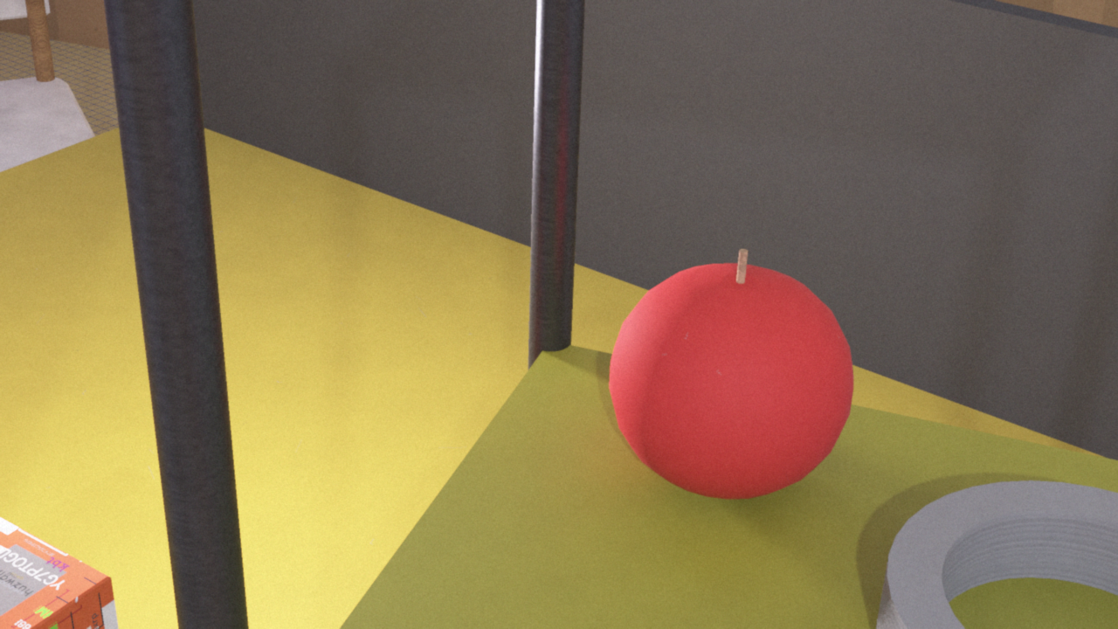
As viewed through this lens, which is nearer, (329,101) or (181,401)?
(181,401)

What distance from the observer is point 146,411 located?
1.046m

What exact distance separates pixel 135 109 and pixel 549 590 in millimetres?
208

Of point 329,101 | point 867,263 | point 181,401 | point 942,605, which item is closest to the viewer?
point 181,401

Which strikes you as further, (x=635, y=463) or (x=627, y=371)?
(x=635, y=463)

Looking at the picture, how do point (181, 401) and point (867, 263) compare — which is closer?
point (181, 401)

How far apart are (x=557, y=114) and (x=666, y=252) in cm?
69.2

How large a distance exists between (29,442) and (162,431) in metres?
0.747

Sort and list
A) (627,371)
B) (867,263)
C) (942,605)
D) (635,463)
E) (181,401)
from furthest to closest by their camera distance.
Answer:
(867,263)
(635,463)
(627,371)
(942,605)
(181,401)

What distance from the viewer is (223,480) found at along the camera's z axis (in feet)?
1.055

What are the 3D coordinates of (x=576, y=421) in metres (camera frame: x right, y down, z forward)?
(0.006, 0.035, 0.509)

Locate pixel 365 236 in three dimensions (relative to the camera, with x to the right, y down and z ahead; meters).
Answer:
(-0.161, -0.065, 1.282)

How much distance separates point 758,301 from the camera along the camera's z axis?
17.55 inches

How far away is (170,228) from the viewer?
0.289 m

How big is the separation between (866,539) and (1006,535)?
0.139 ft

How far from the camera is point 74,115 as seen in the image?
228.1 centimetres

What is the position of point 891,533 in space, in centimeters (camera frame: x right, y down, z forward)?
(10.0, 6.6, 46.2)

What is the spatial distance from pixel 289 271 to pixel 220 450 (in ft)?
3.021

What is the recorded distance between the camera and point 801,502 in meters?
0.474

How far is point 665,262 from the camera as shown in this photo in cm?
119.4

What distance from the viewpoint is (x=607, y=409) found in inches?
20.33

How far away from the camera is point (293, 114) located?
1386mm

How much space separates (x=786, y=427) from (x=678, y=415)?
3.1 cm
